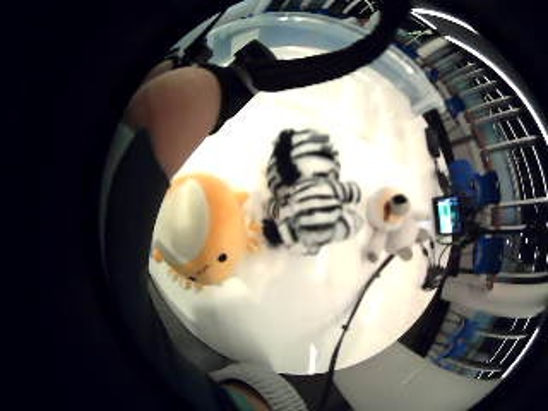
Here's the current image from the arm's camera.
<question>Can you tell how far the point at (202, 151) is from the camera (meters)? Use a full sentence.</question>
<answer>The camera sees the point at (202, 151) at a depth of 0.165 m.</answer>
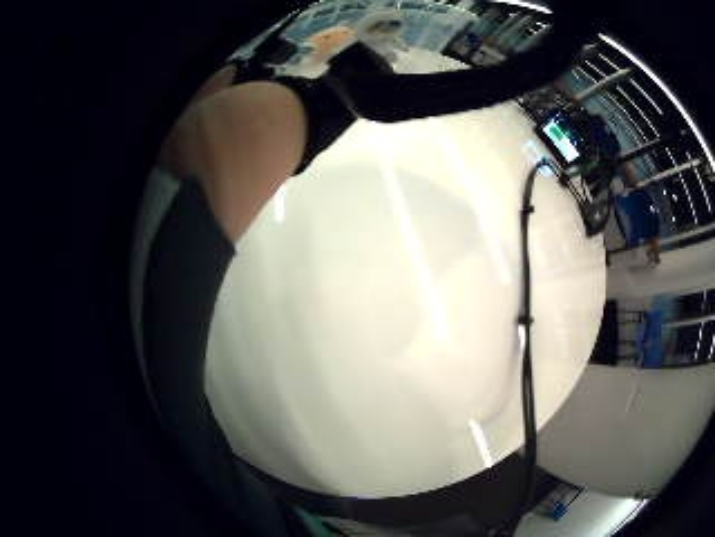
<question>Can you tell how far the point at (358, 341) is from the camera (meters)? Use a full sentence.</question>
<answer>The camera sees the point at (358, 341) at a depth of 0.120 m.</answer>
